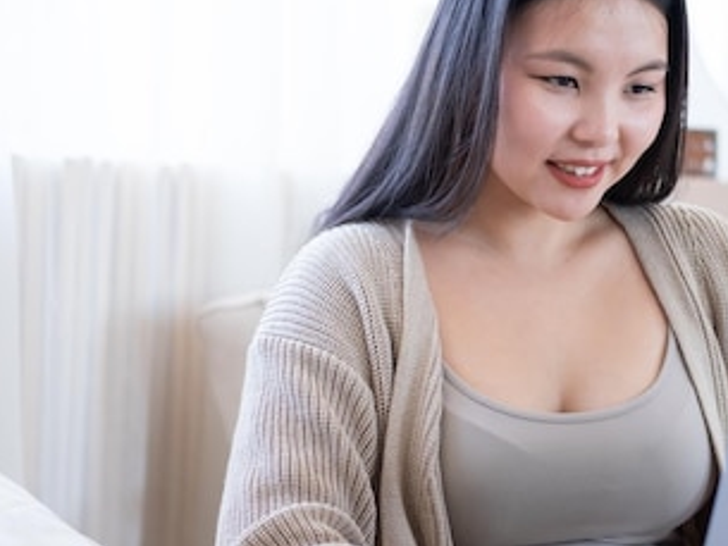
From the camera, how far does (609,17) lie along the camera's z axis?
65.9 inches

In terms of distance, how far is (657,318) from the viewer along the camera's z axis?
1.76 metres

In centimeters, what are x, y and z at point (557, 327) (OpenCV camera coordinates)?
(17, 5, 174)

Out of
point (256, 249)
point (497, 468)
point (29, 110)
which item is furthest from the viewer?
point (256, 249)

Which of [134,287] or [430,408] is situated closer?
[430,408]

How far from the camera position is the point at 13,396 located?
2.13 m

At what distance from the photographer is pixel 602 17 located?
5.49 feet

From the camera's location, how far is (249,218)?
275 centimetres

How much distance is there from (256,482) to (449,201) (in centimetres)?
35

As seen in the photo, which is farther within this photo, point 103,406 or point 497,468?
point 103,406

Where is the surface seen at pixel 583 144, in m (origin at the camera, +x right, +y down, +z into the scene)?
(0.18, -0.11, 1.67)

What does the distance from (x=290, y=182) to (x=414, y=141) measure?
1.12 metres

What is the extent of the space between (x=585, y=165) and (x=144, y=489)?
1.05 m

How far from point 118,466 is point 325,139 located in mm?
667

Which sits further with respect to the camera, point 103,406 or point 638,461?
point 103,406

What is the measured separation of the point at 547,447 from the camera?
1.61 metres

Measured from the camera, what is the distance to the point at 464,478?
5.25ft

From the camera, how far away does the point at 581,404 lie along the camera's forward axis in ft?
5.52

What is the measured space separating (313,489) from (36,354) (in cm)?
83

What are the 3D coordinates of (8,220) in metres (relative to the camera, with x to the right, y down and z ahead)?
(-0.37, -0.06, 2.12)

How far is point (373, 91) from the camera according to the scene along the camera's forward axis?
3.15 meters

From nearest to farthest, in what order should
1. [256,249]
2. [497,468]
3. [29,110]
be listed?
[497,468] < [29,110] < [256,249]

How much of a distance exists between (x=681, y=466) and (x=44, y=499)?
3.04 feet
